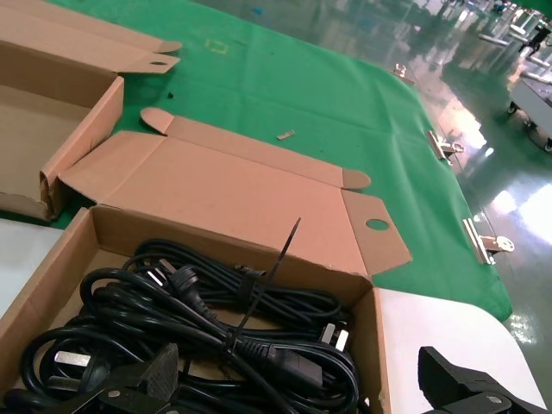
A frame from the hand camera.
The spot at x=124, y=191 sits 11.4 in from the camera.
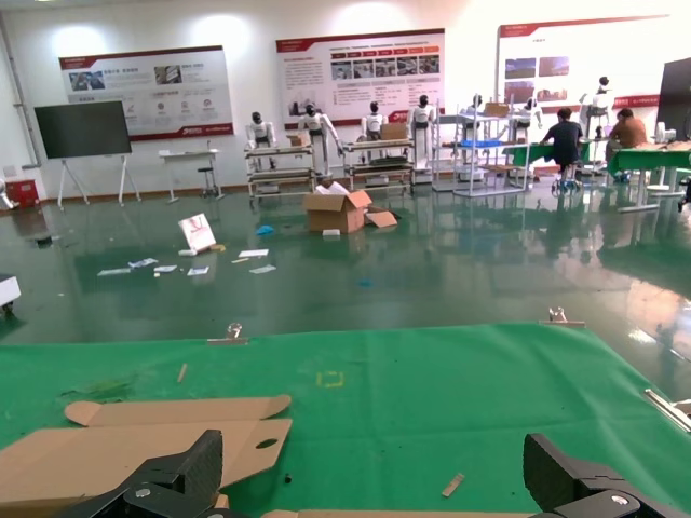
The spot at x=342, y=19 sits 249.1 in from the camera.
